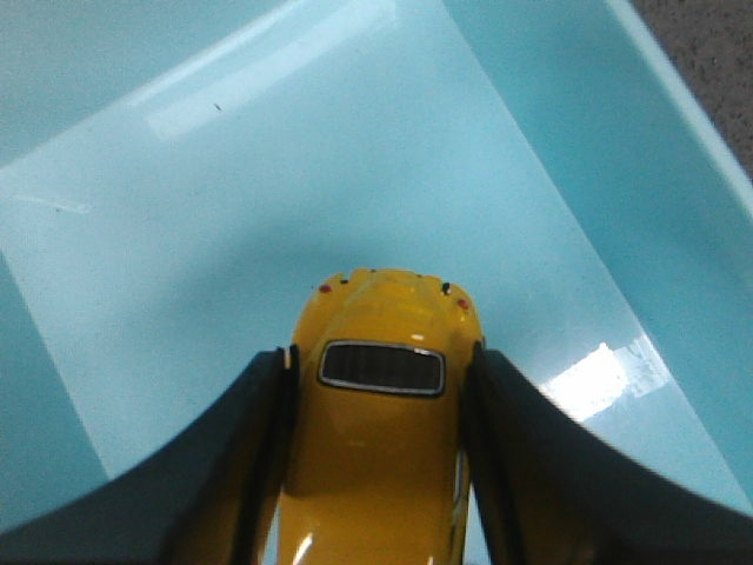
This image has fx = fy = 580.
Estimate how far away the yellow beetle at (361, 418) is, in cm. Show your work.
True span ~ 3.2 cm
Endpoints: (299, 414), (458, 426)
Apparent span = sqrt((458 - 299)**2 + (426 - 414)**2) = 159 px
Distance = focal length * true span / apparent span = 580 * 3.2 / 159 = 11.7 cm
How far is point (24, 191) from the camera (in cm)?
25.6
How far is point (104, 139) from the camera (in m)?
0.254
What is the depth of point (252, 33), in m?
0.252
